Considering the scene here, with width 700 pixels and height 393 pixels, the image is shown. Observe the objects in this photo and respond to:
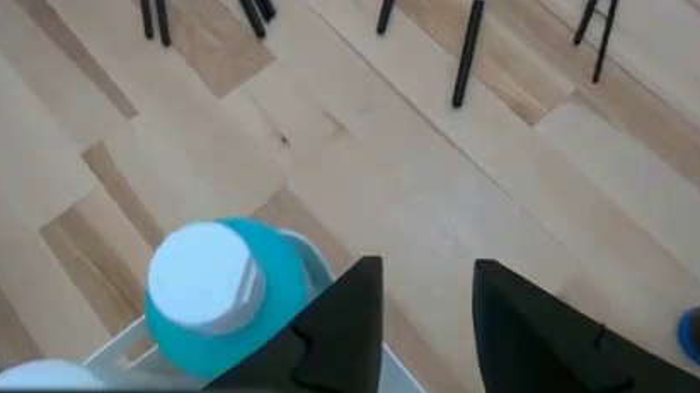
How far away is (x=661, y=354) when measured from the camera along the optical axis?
0.956ft

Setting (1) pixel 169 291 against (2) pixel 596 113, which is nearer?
(1) pixel 169 291

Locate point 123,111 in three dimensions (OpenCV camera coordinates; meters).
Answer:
(-0.142, -0.054, 0.355)

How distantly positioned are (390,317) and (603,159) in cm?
16.3

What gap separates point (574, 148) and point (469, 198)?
0.07m

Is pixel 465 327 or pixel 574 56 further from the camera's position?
pixel 574 56

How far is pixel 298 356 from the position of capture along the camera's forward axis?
0.221 ft

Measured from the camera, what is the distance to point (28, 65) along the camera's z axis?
37.0 cm

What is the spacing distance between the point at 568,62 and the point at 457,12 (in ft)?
0.27

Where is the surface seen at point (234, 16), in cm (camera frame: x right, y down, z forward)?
(-7.8, -12.3, 37.9)

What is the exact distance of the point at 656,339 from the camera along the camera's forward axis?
294 mm

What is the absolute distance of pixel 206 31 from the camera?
37.5 centimetres

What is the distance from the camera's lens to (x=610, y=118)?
1.123ft

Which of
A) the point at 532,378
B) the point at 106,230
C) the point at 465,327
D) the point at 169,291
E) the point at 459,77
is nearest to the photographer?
the point at 532,378

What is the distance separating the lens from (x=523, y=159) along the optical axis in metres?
0.34

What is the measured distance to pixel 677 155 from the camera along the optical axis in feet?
1.09

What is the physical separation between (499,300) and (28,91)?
369mm

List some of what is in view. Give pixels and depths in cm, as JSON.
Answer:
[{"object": "teal bottle", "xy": [215, 295], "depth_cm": 14.3}]
